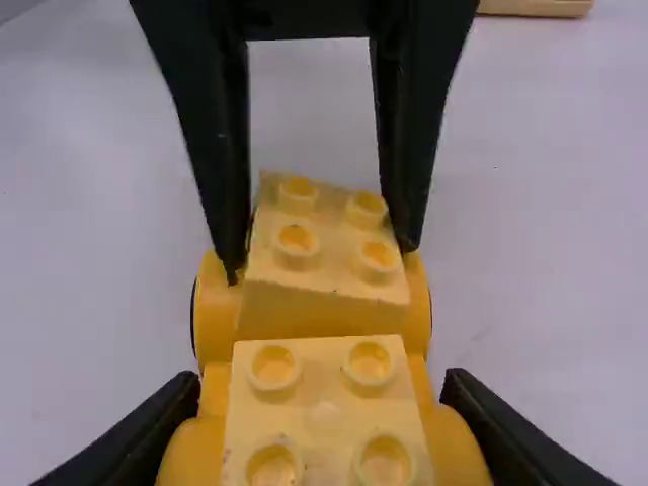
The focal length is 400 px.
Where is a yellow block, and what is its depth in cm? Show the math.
Location: (322, 412)
Endpoints: (228, 410), (418, 410)
Span in pixels = 418 - 228 = 190 px
Physical span ~ 3.3 cm
Distance from the camera = focal length * physical span / span in pixels = 400 * 3.3 / 190 = 6.9 cm
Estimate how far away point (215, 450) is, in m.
0.07
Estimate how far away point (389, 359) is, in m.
0.08
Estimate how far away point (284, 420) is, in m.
0.07
